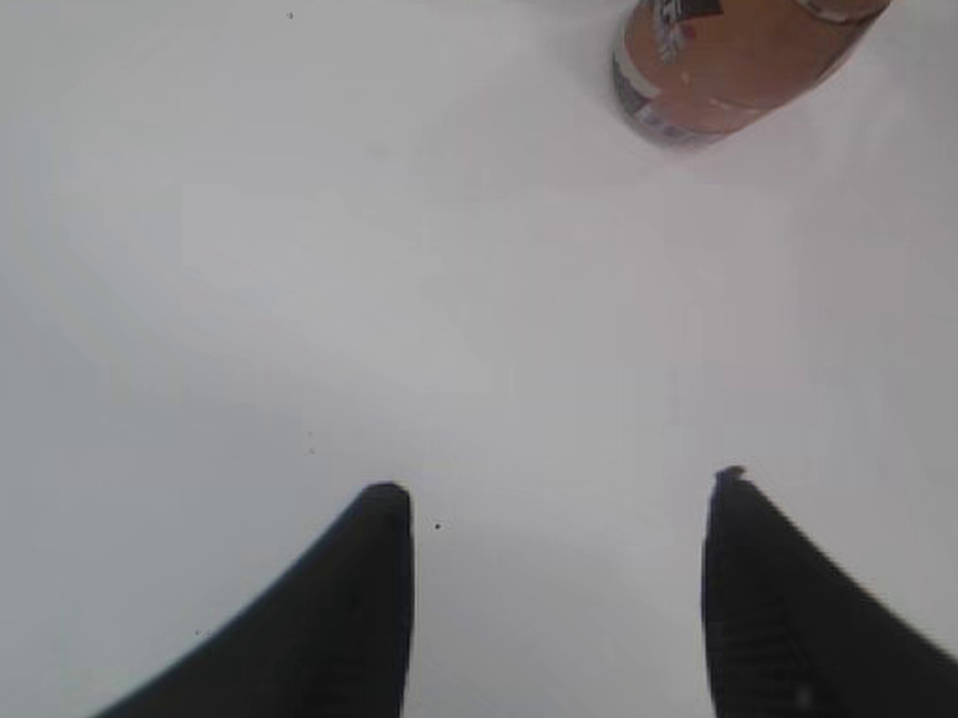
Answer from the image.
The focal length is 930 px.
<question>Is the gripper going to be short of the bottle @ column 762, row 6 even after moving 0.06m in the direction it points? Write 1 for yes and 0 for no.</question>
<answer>1</answer>
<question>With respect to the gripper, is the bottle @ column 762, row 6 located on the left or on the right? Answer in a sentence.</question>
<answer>In this image, the bottle @ column 762, row 6 sits on the gripper's right.</answer>
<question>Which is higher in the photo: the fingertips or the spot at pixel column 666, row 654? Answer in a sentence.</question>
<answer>The fingertips are higher in the photo.</answer>
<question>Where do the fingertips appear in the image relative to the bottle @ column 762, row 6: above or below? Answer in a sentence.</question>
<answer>The fingertips appear below the bottle @ column 762, row 6 in the image.</answer>
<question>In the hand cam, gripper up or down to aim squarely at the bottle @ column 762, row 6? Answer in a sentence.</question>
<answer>In my own camera frame, to point at the bottle @ column 762, row 6 I have to go up.</answer>
